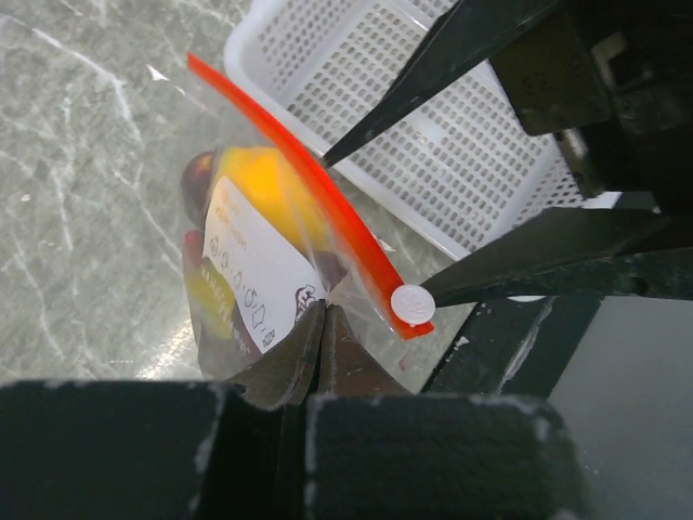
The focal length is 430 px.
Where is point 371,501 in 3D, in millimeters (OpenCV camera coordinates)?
(2, 16, 29)

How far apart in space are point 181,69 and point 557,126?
408mm

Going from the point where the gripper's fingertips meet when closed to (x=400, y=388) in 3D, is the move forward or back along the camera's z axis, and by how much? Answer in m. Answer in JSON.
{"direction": "back", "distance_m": 0.070}

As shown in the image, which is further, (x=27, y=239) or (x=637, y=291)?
(x=27, y=239)

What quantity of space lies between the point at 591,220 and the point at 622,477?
465mm

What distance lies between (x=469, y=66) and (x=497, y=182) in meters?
0.38

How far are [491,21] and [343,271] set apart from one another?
0.312 ft

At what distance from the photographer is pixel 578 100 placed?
140 mm

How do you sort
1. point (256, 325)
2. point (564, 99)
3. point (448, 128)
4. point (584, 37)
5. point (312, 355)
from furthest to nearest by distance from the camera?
point (448, 128), point (256, 325), point (564, 99), point (584, 37), point (312, 355)

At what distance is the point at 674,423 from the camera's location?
0.48m

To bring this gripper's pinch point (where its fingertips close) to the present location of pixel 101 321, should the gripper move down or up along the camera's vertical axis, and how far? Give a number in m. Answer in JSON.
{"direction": "down", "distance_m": 0.039}

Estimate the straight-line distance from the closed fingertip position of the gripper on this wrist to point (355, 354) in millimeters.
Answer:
53

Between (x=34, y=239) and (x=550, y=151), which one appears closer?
(x=34, y=239)

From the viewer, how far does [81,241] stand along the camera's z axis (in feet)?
1.35

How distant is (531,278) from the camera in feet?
0.47

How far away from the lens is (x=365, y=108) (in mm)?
465

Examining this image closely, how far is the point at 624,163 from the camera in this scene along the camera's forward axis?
162 mm

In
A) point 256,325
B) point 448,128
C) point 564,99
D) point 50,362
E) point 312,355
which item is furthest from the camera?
point 448,128

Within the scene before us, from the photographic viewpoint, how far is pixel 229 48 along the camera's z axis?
343mm

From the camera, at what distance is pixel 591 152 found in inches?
6.47

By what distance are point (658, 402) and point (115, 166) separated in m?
0.64

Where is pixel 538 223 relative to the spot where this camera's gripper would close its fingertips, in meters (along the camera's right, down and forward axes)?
(0.081, -0.033, 0.014)

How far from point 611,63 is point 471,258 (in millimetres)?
78

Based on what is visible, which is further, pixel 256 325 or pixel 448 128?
pixel 448 128

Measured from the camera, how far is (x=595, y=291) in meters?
0.14

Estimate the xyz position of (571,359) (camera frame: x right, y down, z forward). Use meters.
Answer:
(0.252, 0.107, 0.469)

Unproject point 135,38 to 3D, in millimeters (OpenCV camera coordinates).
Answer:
(-218, -234, 437)
